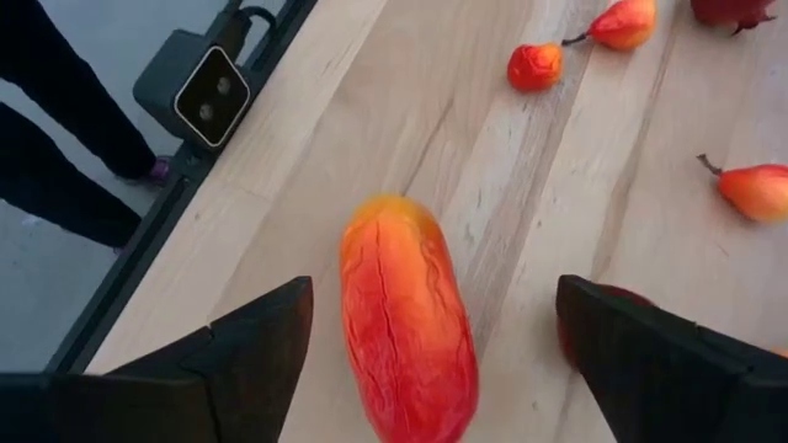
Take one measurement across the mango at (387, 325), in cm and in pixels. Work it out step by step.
True size ≈ 5.2 cm
Endpoints: (344, 335), (464, 308)
Size in pixels = √((464 - 344)² + (335 - 308)²) = 123 px
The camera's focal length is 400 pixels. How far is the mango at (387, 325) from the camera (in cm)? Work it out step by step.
Distance from the camera = focal length · true size / size in pixels = 400 · 5.2 / 123 = 16.9 cm
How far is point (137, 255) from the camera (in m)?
0.226
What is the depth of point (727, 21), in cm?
25.1
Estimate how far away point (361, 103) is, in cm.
25.2
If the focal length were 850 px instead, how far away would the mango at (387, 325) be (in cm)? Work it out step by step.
Distance from the camera = focal length · true size / size in pixels = 850 · 5.2 / 123 = 35.9 cm
